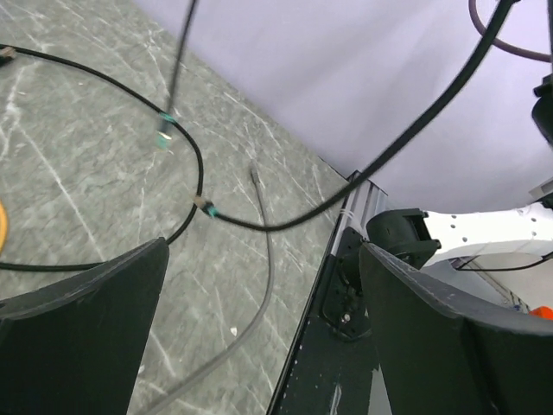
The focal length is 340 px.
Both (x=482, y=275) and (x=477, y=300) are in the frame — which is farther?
(x=482, y=275)

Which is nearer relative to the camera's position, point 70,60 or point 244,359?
point 244,359

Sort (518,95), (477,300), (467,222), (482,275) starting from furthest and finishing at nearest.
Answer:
(482,275) > (518,95) > (467,222) > (477,300)

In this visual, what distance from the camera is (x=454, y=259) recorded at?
75.2 cm

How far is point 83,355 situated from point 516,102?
70.6 cm

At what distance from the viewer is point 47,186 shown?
14.21 inches

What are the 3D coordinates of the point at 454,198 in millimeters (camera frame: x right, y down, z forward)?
(382, -24, 715)

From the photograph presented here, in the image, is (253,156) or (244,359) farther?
(253,156)

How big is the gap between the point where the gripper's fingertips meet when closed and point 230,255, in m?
0.30

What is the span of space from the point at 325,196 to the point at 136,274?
1.764 ft

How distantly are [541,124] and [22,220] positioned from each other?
1.682 ft

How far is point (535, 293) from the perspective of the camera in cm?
85.4

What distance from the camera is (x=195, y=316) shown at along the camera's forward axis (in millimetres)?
371

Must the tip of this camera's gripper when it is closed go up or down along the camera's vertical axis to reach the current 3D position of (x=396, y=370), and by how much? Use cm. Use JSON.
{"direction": "down", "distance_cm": 3.1}

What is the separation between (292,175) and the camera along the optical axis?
0.62 m

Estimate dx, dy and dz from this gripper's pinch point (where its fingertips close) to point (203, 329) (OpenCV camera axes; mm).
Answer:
(-72, 113, 218)

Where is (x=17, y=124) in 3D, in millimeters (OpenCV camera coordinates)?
(-294, -97, 382)

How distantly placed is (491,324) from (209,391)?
332mm

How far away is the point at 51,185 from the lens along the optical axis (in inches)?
14.34

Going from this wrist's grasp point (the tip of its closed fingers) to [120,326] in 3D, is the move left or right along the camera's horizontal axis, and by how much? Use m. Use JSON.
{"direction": "left", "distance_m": 0.044}

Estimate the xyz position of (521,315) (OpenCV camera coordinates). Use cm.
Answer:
(5.5, 2.4, 7.5)

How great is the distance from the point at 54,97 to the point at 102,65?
11.2cm

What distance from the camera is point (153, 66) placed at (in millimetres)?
577

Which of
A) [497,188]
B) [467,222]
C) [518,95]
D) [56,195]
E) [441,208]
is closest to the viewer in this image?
[56,195]

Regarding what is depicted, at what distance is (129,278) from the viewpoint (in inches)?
4.45

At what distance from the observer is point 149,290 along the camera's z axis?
0.13 m

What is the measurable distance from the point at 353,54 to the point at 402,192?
31.2cm
